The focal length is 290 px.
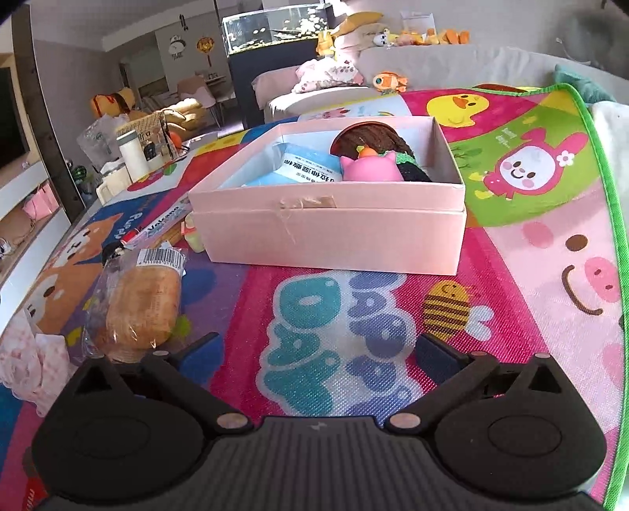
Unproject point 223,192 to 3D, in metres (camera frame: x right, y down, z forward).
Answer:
(-0.068, -0.051, 0.196)

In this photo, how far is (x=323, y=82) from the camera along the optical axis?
1657mm

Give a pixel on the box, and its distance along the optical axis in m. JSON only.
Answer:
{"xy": [334, 232], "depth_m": 0.191}

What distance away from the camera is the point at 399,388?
137 millimetres

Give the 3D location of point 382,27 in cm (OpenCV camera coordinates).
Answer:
(40.9, -155.2, 141.3)

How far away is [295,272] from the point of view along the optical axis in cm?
22.1

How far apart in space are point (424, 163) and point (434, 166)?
1.9 centimetres

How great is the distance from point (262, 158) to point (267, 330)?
0.20 m

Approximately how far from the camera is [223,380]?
15.5 cm

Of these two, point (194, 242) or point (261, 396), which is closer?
point (261, 396)

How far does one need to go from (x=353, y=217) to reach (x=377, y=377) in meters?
0.10

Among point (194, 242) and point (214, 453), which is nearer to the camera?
point (214, 453)

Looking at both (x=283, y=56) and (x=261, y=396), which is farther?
(x=283, y=56)

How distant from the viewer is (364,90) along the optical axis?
1393 mm

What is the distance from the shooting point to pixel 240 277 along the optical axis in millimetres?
226

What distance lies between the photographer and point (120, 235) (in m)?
0.33

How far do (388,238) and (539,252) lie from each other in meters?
0.13

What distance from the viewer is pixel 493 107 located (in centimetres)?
36.4
